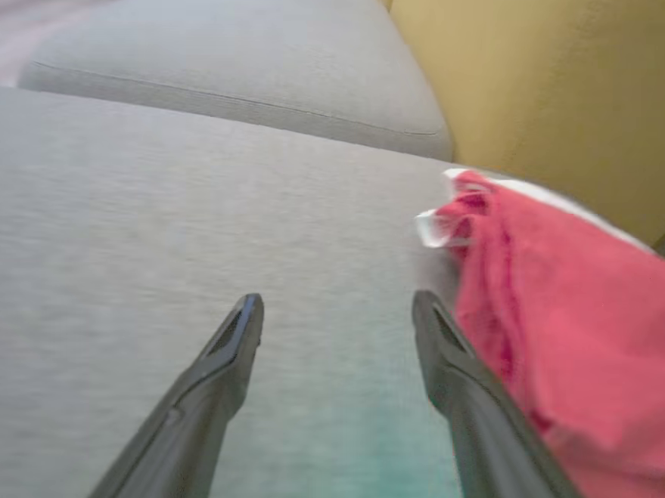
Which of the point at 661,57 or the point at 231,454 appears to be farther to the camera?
the point at 661,57

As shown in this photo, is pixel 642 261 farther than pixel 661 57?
No

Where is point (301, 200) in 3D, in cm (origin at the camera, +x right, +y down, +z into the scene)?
(-1.8, -2.8, 22.0)

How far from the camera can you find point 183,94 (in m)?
0.426

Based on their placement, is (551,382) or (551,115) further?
(551,115)

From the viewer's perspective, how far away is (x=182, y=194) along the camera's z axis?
0.651ft

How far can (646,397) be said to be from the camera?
112mm

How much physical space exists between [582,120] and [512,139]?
0.071 metres

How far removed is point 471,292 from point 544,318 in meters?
0.026

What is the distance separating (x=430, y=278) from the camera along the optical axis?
193 millimetres

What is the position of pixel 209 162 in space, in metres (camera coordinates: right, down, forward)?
(-0.075, -0.053, 0.231)

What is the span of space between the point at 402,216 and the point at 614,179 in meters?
0.367

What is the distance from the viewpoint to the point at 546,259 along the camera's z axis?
0.459ft

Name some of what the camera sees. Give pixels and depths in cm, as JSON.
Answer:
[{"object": "folded red garment", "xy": [603, 350], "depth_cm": 12.2}]

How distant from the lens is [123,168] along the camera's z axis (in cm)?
20.6

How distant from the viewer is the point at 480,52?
52.1 centimetres

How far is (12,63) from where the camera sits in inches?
46.09

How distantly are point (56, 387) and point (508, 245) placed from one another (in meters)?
0.162
